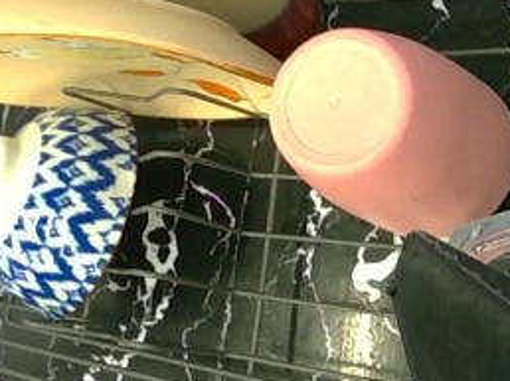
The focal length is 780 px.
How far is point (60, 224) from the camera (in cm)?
36.3
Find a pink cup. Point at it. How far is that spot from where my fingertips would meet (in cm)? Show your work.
Where the fingertips would meet: at (166, 247), depth: about 14.9 cm
Pink cup: at (396, 133), depth: about 24.9 cm
Forward = object depth - fingertip depth = 24.9 - 14.9 = 10.0 cm
Right of the fingertips: about 7.3 cm
Down from the fingertips: about -2.4 cm
Straight-line distance = sqrt(forward^2 + right^2 + down^2) = sqrt(10.0^2 + 7.3^2 + (-2.4)^2) = 12.6 cm
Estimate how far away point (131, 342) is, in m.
0.443
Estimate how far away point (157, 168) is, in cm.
46.0
